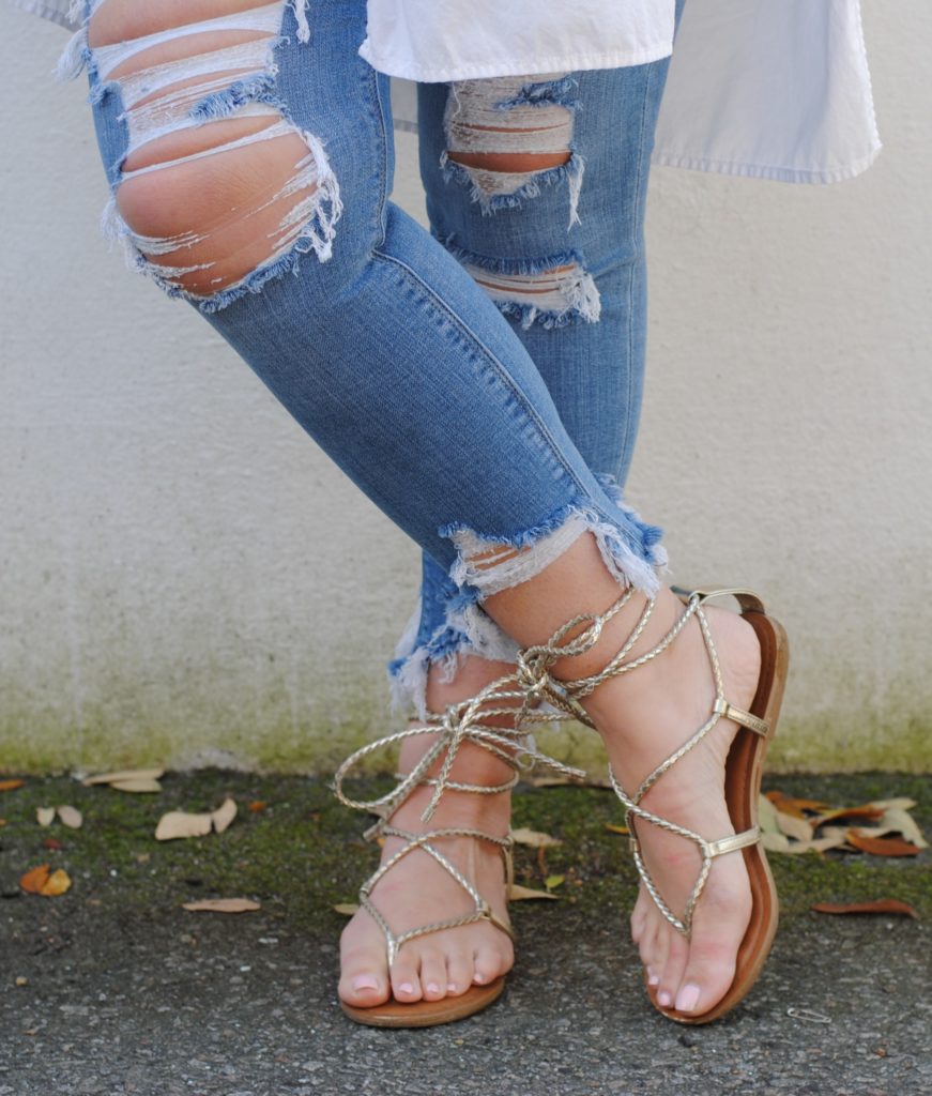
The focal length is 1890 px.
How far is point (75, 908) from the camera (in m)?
1.05
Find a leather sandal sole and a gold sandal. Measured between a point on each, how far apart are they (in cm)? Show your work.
Leather sandal sole: pixel (747, 820), depth ≈ 92.6 cm
Gold sandal: pixel (736, 761), depth ≈ 93.3 cm
Offset in the image plane ≈ 2.9 cm
Depth offset = 93.3 - 92.6 = 0.7 cm
Total distance = sqrt(offset in the image plane^2 + depth offset^2) = sqrt(2.9^2 + 0.7^2) = 3.0 cm
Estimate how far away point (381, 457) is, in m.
0.83
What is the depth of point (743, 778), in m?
0.93
